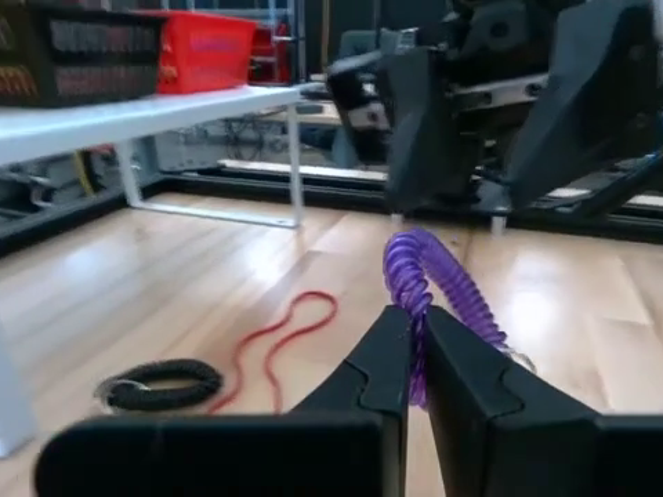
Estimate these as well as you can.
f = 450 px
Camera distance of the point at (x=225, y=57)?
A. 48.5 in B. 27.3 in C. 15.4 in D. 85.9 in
C
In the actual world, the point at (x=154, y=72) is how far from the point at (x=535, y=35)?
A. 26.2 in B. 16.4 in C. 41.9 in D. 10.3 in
D
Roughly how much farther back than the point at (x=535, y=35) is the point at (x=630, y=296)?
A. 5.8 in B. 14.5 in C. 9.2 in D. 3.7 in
A
